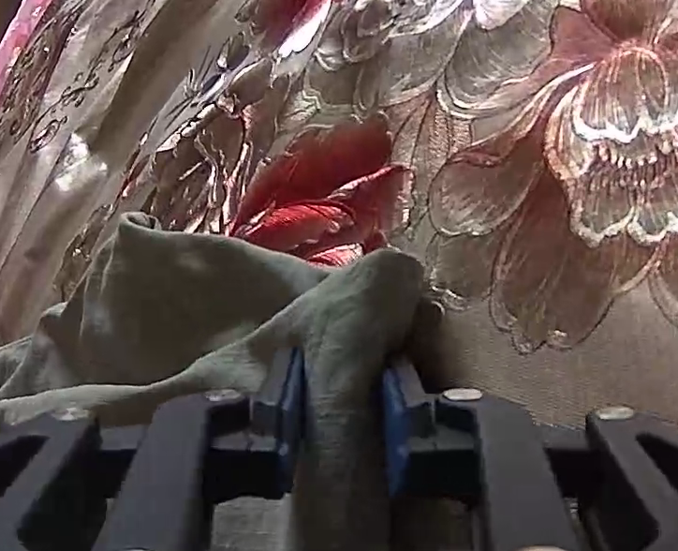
what is distance of pixel (304, 184) to the camera
Measure in millimetres. No need to be exact.
roughly 222 mm
Judging from the image, how far is pixel (258, 231) from pixel (304, 184)? Measure in millimetres. No need to be exact.
roughly 22 mm
Which one is more in the foreground, pixel (267, 30) or pixel (258, 231)?
pixel (258, 231)
What's farther from the viewpoint: pixel (274, 144) or pixel (160, 520)?
pixel (274, 144)
Depth to pixel (557, 292), please. Measure in millimetres. No need to be exact.
roughly 141 mm
Report the point-to-point distance between pixel (267, 30) and pixel (628, 349). Measure in millimetres. No need to be exact.
roughly 247 mm
Looking at this photo, what's the depth of pixel (628, 349)? Measure in millimetres. No need to be exact.
roughly 122 mm
